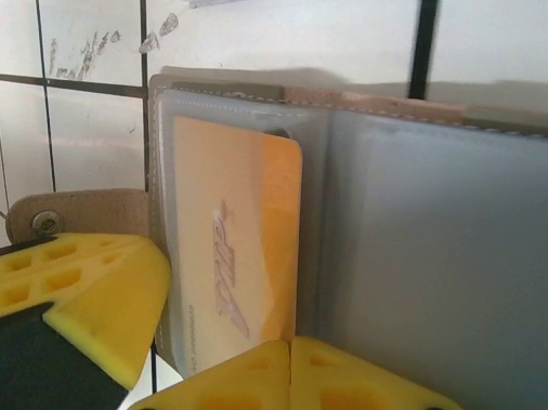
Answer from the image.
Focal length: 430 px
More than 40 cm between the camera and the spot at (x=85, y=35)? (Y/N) N
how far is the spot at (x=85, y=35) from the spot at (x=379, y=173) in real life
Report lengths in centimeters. In the real scene, the spot at (x=379, y=173) and the spot at (x=85, y=35) are separated by 15.2 cm, point to point.
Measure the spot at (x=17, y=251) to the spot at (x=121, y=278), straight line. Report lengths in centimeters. The distance from the spot at (x=17, y=251) to the spot at (x=121, y=278) is 4.1 cm.
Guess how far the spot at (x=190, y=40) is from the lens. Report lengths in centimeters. The camera's distance to the spot at (x=190, y=40) comes out to 12.4 cm.
